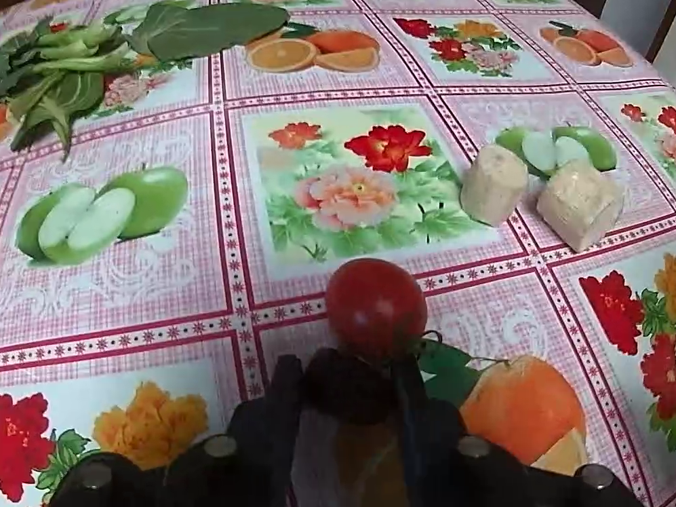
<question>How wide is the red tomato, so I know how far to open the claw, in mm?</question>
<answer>approx. 30 mm</answer>
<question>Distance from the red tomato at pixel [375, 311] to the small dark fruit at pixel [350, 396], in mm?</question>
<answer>approx. 25 mm</answer>
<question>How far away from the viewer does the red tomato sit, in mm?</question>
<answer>approx. 116 mm</answer>
